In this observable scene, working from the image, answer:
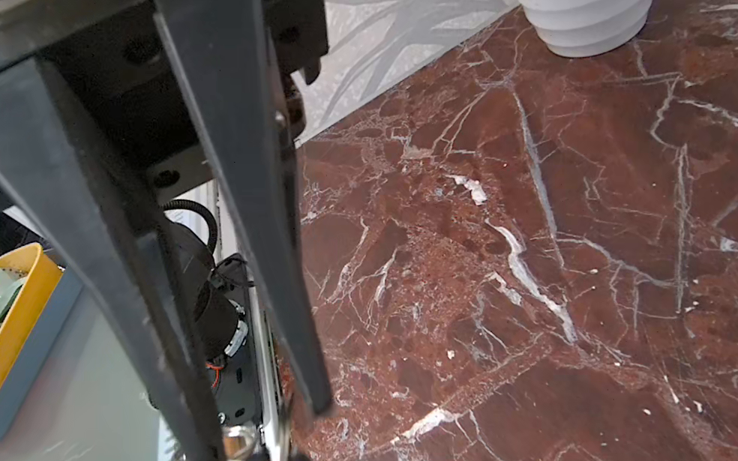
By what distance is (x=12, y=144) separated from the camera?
8.4cm

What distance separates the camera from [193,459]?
0.282 feet

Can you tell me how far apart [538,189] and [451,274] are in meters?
0.10

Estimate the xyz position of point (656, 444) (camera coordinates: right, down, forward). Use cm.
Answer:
(16.2, 11.4, 34.6)

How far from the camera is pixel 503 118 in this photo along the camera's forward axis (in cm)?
55.1

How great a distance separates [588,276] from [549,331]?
5.0cm

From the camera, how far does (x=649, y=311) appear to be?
0.39m

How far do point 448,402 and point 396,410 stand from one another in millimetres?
40

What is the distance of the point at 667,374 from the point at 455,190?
222 mm

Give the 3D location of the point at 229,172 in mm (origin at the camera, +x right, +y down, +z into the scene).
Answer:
(-27, -10, 92)

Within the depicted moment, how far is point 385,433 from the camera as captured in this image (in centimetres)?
40.9

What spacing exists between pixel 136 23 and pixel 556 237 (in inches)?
15.95

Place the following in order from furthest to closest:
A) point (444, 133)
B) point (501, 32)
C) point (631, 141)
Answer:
point (501, 32)
point (444, 133)
point (631, 141)

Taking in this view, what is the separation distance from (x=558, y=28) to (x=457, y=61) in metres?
0.14

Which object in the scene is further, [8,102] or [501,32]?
[501,32]

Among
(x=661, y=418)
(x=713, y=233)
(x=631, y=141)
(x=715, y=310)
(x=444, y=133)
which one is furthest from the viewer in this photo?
(x=444, y=133)

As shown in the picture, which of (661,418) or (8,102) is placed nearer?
(8,102)

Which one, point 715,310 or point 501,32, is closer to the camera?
point 715,310

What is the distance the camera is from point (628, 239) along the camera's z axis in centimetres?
42.4

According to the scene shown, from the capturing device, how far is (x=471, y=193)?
51.2cm

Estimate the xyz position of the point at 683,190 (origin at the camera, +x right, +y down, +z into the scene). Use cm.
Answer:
(22.7, -3.1, 43.1)

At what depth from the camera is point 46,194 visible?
0.09 metres

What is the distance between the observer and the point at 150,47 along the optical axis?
104 millimetres
